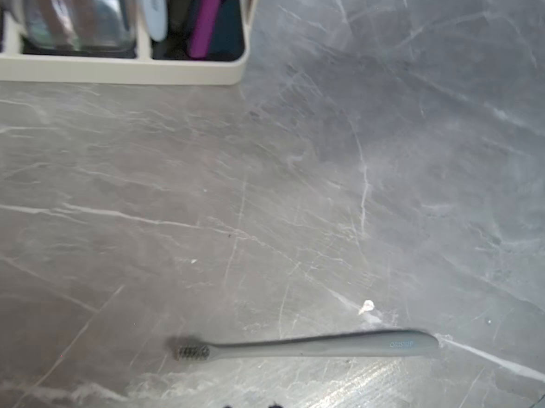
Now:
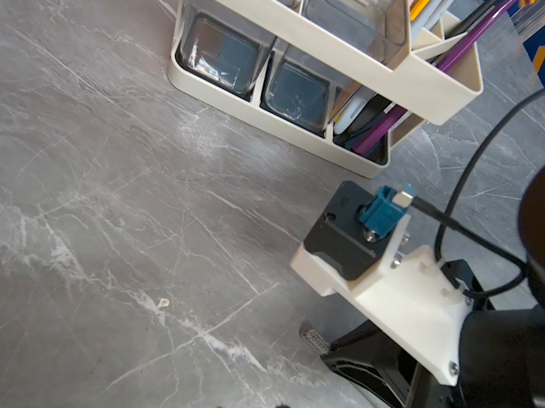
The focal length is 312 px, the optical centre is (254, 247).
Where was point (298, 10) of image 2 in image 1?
out of view
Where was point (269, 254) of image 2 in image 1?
[101, 254]
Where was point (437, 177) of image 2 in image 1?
[345, 36]
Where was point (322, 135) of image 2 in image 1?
[132, 53]
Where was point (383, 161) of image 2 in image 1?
[240, 53]
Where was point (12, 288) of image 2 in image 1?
out of view
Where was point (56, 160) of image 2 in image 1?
out of view
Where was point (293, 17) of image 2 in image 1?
out of view
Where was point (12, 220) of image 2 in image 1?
out of view
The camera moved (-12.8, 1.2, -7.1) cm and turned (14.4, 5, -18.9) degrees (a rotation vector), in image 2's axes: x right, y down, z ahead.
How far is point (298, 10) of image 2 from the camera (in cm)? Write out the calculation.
Same point in image 1: out of view, so can't triangulate
Estimated depth ≈ 20.4 cm
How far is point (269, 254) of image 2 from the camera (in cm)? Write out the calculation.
Same point in image 1: (101, 254)
Lens distortion: small
With the camera's turn undone = (101, 254) rotated by (-14.4, -5, 18.9) degrees = (56, 276)
Shift in x = 56 - 269 = -213 px
Pixels from centre = 56 - 254 = -198 px
Depth = (focal length × move right - pixels from centre × move ahead) / shift = (312 × (-12.8) - (-198) × (-7.1)) / (-213) = (-3993.6 - 1405.8) / (-213) = -5399.4 / (-213) = 25.3 cm
